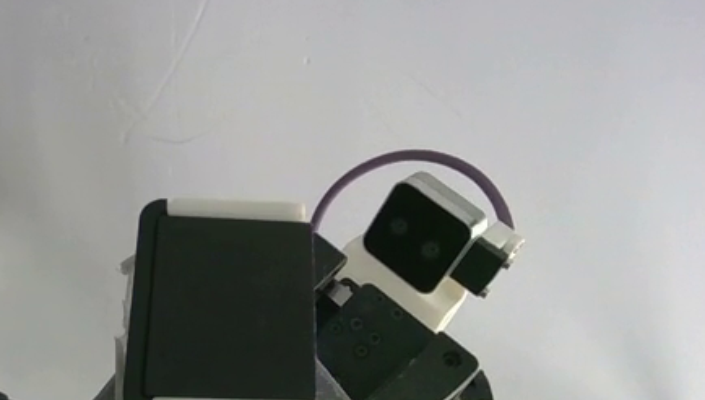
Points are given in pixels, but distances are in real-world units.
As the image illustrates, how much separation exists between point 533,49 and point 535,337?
0.338 metres

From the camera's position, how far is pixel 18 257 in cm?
71.6

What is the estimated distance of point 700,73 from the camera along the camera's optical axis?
0.791 metres

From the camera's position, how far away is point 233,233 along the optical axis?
88mm

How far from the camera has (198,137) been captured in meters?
0.713

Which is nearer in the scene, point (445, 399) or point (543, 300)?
point (445, 399)

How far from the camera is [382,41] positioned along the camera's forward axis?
71.7cm

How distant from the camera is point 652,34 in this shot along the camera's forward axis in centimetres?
76.6

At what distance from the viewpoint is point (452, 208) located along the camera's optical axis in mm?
326

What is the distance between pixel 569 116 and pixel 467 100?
0.111m

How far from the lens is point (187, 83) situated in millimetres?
693

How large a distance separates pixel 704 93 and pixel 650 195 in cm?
11.5

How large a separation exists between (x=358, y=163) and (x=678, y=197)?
0.358 meters

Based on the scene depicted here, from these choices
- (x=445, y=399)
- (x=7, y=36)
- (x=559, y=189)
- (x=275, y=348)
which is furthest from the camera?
(x=559, y=189)

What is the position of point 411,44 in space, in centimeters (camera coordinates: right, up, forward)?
(5.4, 15.1, 72.3)

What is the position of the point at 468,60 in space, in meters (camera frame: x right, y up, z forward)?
(0.110, 0.136, 0.739)

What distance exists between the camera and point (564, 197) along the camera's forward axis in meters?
0.813

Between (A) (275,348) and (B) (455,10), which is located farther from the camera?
(B) (455,10)

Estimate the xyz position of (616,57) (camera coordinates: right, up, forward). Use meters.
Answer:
(0.257, 0.139, 0.767)

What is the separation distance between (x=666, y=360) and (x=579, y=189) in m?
0.271

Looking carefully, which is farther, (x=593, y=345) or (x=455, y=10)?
(x=593, y=345)

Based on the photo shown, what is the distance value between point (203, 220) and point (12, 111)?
664 mm

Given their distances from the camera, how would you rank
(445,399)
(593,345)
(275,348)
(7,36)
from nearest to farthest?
1. (275,348)
2. (445,399)
3. (7,36)
4. (593,345)
